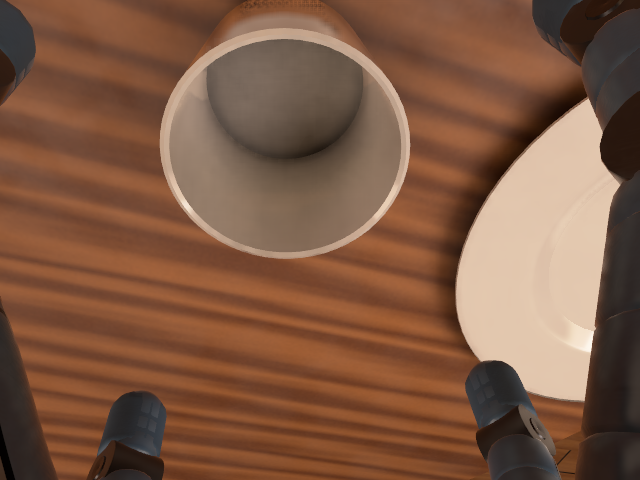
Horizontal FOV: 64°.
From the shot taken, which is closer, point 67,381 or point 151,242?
point 151,242

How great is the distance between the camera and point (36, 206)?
0.894ft

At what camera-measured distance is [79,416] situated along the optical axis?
371mm

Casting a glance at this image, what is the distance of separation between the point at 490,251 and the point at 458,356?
0.102 m

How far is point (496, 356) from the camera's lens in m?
0.342

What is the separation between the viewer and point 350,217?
200 millimetres

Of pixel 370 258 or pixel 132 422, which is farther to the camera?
pixel 370 258

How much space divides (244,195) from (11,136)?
0.127m

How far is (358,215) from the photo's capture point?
19.7 centimetres

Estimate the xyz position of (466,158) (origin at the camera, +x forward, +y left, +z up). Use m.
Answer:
(0.272, -0.078, 0.043)

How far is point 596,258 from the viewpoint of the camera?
0.310 metres

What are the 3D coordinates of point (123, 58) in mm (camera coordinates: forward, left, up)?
(233, 90, 83)

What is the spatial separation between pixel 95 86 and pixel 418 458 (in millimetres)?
369

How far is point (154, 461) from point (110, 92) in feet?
0.557

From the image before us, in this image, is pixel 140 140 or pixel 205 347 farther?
pixel 205 347

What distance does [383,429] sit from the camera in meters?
0.403

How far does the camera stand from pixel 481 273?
300mm

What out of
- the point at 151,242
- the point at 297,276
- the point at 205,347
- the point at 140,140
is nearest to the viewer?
the point at 140,140

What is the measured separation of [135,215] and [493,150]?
19.6cm

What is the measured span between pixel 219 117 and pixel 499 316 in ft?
0.685

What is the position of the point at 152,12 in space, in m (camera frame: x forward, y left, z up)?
(0.223, 0.073, 0.099)

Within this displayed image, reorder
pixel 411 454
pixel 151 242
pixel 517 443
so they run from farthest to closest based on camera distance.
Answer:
pixel 411 454 > pixel 151 242 > pixel 517 443

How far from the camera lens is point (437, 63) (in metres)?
0.243
